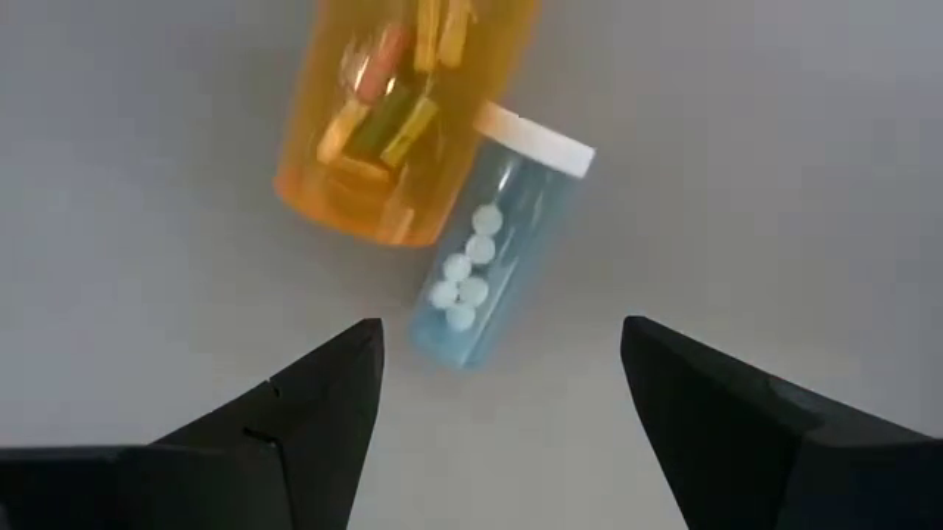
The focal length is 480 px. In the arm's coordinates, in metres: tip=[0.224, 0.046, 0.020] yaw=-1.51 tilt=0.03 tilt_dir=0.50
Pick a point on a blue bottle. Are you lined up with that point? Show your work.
Blue bottle: pixel (484, 252)
Going straight down, the gripper lands at: (508, 300)
Error right in the picture ≈ -0.007 m
Error up in the picture ≈ 0.013 m
Picture right, in the arm's axes = (cos(yaw), sin(yaw)) = (cos(-1.51), sin(-1.51)) = (0.061, -0.998)
Picture up, in the arm's axes = (-sin(yaw), cos(yaw)) = (0.998, 0.061)
Move = error right · picture right + error up · picture up = -0.007 · (0.061, -0.998) + 0.013 · (0.998, 0.061) = (0.013, 0.008) m
Goal = tip + move = (0.224, 0.046) + (0.013, 0.008) = (0.237, 0.054) m
Length of the move = √(0.013² + 0.008²) = 0.015 m
Lined up (within 0.02 m)? 0.015 < 0.02, so yes
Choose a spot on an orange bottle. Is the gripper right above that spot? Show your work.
Orange bottle: pixel (394, 109)
Going straight down, the gripper lands at: (508, 300)
Error right in the picture ≈ -0.027 m
Error up in the picture ≈ 0.051 m
Picture right, in the arm's axes = (cos(yaw), sin(yaw)) = (cos(-1.51), sin(-1.51)) = (0.061, -0.998)
Picture up, in the arm's axes = (-sin(yaw), cos(yaw)) = (0.998, 0.061)
Move = error right · picture right + error up · picture up = -0.027 · (0.061, -0.998) + 0.051 · (0.998, 0.061) = (0.049, 0.030) m
Goal = tip + move = (0.224, 0.046) + (0.049, 0.030) = (0.273, 0.076) m
Length of the move = √(0.049² + 0.030²) = 0.057 m
Lined up (within 0.02 m)? 0.057 ≥ 0.02, so no
